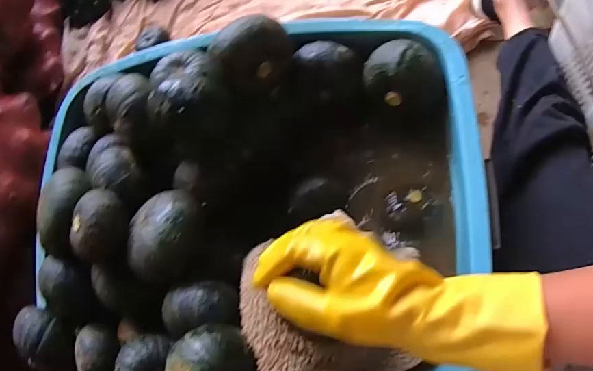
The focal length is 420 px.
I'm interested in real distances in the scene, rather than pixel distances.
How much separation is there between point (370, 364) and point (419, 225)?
0.191 metres

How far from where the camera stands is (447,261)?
1.577 ft

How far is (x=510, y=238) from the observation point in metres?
0.480

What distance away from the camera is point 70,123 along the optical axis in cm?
57.2

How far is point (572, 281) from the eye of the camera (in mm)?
239

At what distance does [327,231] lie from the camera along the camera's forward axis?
31.7 cm

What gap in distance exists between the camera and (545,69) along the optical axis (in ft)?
1.885

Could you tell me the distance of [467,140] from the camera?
42.0cm

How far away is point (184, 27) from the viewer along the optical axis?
37.68 inches

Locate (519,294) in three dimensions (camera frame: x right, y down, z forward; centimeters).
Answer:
(15.1, 7.5, 25.3)

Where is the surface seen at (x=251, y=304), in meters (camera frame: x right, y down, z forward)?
(-0.042, 0.102, 0.358)

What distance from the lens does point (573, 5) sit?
0.473m

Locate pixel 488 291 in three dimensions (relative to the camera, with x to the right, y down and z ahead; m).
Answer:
(0.132, 0.074, 0.265)
